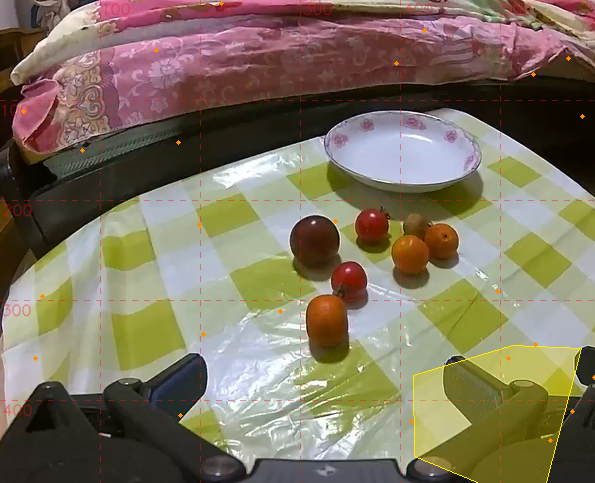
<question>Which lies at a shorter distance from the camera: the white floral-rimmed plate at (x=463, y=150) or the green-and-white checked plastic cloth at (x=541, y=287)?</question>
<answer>From the camera's viewpoint, the closer of the white floral-rimmed plate at (x=463, y=150) and the green-and-white checked plastic cloth at (x=541, y=287) is the green-and-white checked plastic cloth.</answer>
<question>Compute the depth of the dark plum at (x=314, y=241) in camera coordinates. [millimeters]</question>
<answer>The distance between the camera and the dark plum at (x=314, y=241) comes out to 297 millimetres.</answer>
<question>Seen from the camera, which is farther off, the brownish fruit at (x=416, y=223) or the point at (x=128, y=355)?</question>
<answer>Between the brownish fruit at (x=416, y=223) and the point at (x=128, y=355), the object deeper in the scene is the brownish fruit at (x=416, y=223).</answer>
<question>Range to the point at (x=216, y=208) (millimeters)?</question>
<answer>The distance between the lens and the point at (x=216, y=208) is 393 millimetres.</answer>
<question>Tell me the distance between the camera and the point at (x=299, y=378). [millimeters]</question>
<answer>The range from the camera to the point at (x=299, y=378) is 232 millimetres.</answer>
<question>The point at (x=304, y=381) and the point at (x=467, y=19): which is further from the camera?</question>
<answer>Out of the point at (x=304, y=381) and the point at (x=467, y=19), the one further from the camera is the point at (x=467, y=19).</answer>
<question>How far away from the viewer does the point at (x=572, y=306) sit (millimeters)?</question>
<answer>The distance between the camera and the point at (x=572, y=306) comes out to 244 millimetres.</answer>
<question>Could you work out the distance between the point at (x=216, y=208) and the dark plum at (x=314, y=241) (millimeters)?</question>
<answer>As the crow flies, the point at (x=216, y=208) to the dark plum at (x=314, y=241) is 146 millimetres.</answer>
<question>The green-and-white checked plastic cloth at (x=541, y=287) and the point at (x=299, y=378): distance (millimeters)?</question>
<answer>Going straight from the green-and-white checked plastic cloth at (x=541, y=287) to the point at (x=299, y=378) covers 224 millimetres.</answer>
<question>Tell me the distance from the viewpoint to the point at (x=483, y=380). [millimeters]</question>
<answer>The distance between the lens and the point at (x=483, y=380) is 100 millimetres.</answer>
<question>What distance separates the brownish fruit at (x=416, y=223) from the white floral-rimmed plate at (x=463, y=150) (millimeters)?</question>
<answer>Straight-line distance, the brownish fruit at (x=416, y=223) to the white floral-rimmed plate at (x=463, y=150): 162 millimetres.</answer>
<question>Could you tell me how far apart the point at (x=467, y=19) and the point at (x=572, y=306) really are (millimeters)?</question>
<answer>The vector from the point at (x=467, y=19) to the point at (x=572, y=306) has a length of 541 millimetres.</answer>
